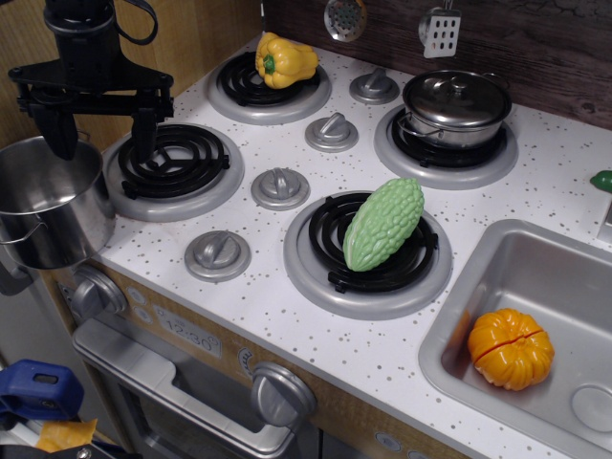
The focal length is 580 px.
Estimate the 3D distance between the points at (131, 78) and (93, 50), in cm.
3.5
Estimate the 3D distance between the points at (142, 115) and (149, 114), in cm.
0.5
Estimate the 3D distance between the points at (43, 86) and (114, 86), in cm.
5.1
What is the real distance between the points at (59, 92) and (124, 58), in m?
0.05
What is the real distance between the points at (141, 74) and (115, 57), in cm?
1.9
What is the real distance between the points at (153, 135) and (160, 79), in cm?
4.0
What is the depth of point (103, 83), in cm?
37.1
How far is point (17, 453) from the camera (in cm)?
25.6
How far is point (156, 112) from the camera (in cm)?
39.9
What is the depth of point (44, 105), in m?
0.38
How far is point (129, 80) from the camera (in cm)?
38.1
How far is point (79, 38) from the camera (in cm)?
33.6
